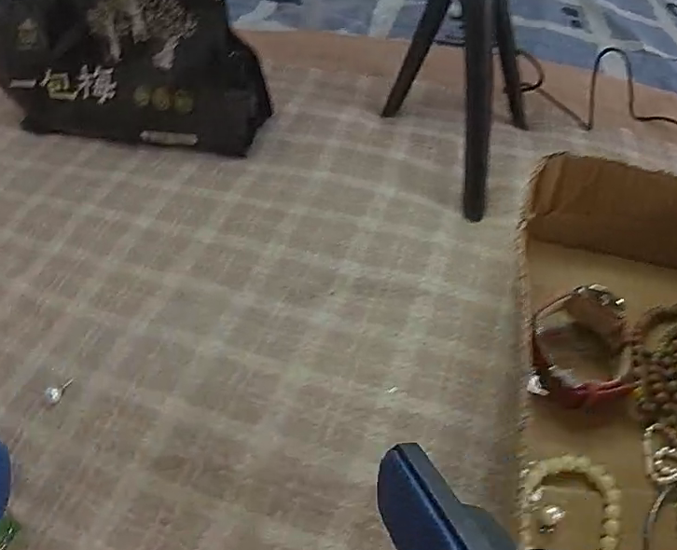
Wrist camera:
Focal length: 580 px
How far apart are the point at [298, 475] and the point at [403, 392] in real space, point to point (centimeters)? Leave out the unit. 6.7
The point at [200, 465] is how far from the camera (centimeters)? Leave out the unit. 24.8
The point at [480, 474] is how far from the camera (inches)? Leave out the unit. 9.7
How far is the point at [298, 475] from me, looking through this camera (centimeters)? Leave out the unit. 24.7
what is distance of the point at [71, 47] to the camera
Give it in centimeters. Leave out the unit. 39.7
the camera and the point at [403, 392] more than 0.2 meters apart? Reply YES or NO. YES
